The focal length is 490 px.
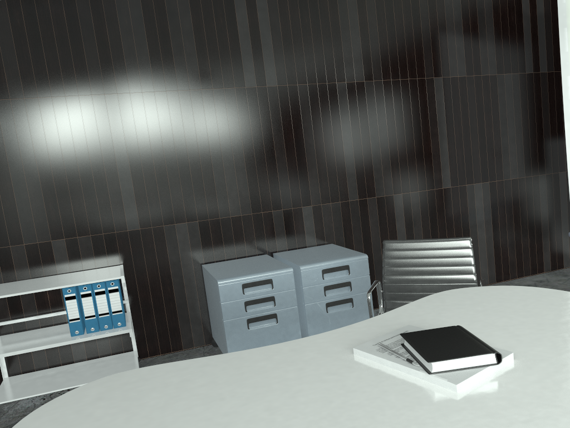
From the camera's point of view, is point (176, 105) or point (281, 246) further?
point (281, 246)

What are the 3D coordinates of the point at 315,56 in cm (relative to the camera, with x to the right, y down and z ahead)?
(22, -115, 359)

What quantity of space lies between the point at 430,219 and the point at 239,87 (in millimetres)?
1834

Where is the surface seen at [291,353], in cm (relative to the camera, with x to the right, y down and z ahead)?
(2, 36, 128)

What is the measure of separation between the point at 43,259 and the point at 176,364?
7.13 ft

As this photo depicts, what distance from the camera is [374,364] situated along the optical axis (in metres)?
1.17

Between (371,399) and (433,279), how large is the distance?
66.6 inches

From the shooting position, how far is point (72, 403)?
113cm

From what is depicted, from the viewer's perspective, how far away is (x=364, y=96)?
372 cm

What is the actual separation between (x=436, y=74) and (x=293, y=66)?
121 centimetres

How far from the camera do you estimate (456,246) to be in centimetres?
256

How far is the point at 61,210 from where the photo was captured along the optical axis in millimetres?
3089

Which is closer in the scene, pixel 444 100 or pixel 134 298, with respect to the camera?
pixel 134 298

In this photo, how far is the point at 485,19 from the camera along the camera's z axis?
4046 millimetres

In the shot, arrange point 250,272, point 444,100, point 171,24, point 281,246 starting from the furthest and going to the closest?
1. point 444,100
2. point 281,246
3. point 171,24
4. point 250,272

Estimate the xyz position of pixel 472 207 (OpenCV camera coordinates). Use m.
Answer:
(1.56, -0.06, 4.11)

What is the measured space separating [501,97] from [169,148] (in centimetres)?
277

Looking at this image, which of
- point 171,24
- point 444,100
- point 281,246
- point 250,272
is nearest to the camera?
point 250,272

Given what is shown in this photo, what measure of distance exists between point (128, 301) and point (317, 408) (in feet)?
8.25

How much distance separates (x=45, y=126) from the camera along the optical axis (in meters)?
3.03

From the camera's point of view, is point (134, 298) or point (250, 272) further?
point (134, 298)

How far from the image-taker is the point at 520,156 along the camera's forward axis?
4.23 meters

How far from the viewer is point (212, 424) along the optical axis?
975 mm
